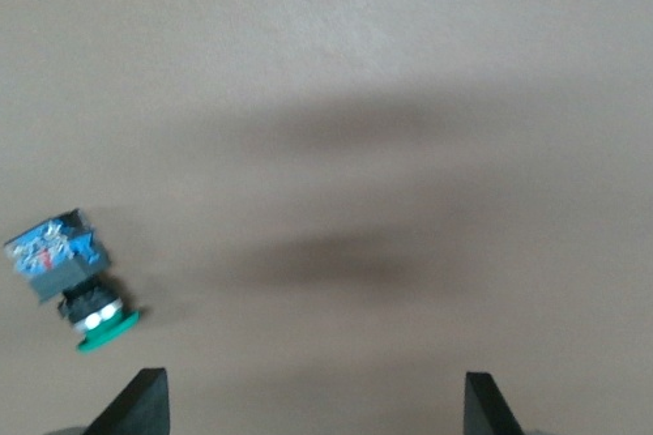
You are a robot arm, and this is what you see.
The straight-line distance between the gripper tips and the green button at <71, 277> is 0.19 m.
